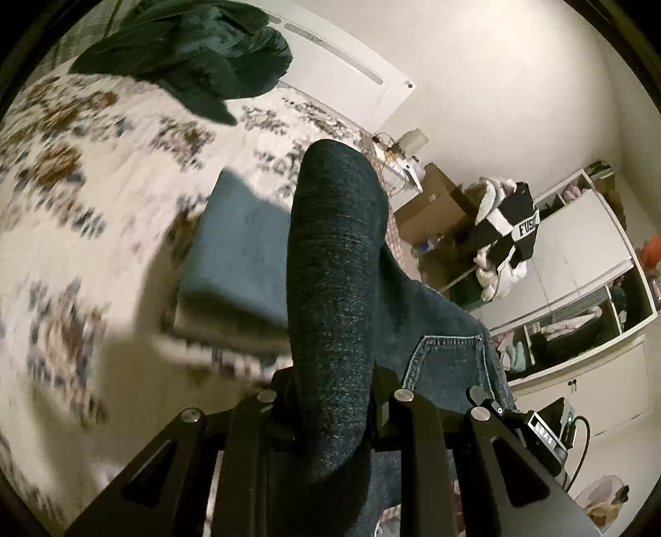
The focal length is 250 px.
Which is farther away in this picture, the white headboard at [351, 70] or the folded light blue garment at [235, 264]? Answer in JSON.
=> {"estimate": "white headboard"}
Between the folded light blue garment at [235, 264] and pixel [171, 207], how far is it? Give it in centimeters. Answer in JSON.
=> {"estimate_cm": 28.1}
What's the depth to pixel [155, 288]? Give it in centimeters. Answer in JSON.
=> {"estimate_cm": 34.4}
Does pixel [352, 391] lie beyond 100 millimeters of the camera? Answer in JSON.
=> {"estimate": false}
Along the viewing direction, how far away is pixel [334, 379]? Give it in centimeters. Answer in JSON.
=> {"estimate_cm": 7.3}
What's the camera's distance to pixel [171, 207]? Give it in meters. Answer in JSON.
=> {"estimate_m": 0.413}
